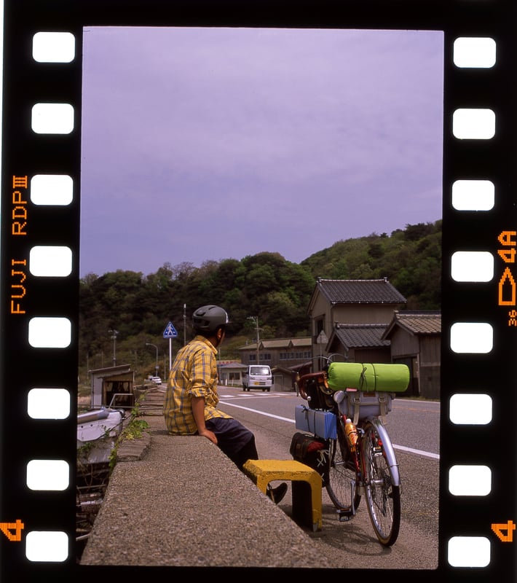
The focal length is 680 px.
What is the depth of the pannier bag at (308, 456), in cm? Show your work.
Edges: (291, 438), (329, 471)
True size ≈ 31.8 cm
Apparent size = √((329 − 291)² + (471 − 438)²) = 50 px
Distance from the camera = focal length × true size / apparent size = 680 × 31.8 / 50 = 432.5 cm
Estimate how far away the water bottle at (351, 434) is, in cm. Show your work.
Edges: (346, 419), (355, 450)
True size ≈ 18.8 cm
Apparent size = √((355 − 346)² + (450 − 419)²) = 32 px
Distance from the camera = focal length × true size / apparent size = 680 × 18.8 / 32 = 399.5 cm
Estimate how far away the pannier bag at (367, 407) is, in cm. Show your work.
Edges: (333, 399), (391, 405)
True size ≈ 33.4 cm
Apparent size = √((391 − 333)² + (405 − 399)²) = 58 px
Distance from the camera = focal length × true size / apparent size = 680 × 33.4 / 58 = 391.6 cm
